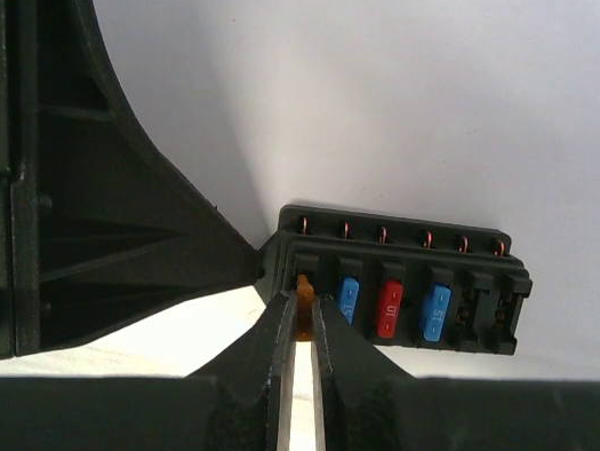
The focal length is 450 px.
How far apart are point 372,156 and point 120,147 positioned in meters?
0.094

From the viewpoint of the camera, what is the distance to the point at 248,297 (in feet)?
0.590

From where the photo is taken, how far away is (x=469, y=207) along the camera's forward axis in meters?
0.180

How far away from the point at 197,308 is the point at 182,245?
0.156 ft

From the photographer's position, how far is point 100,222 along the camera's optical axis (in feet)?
0.388

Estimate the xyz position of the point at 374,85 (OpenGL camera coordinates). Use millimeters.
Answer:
(27, 51, -167)

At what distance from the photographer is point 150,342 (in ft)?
0.593

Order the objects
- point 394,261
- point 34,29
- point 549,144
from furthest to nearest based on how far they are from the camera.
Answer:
point 549,144
point 394,261
point 34,29

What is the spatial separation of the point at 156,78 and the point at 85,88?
0.065m

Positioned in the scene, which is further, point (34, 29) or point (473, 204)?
point (473, 204)

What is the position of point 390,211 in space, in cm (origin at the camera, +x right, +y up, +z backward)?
(3.6, 0.6, -17.8)

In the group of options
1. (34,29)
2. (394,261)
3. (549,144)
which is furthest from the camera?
(549,144)

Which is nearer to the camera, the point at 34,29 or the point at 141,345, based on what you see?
the point at 34,29

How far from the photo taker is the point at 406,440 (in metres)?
0.036

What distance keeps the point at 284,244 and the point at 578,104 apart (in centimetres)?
12.9

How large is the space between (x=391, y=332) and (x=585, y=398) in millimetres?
125

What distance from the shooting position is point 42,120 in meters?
0.097

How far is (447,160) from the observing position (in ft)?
0.575

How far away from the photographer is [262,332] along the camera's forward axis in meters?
0.103

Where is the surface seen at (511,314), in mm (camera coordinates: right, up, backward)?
(78, -32, -160)

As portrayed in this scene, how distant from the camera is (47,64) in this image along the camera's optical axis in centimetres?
9.3

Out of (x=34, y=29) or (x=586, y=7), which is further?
(x=586, y=7)

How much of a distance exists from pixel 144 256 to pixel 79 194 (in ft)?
0.097
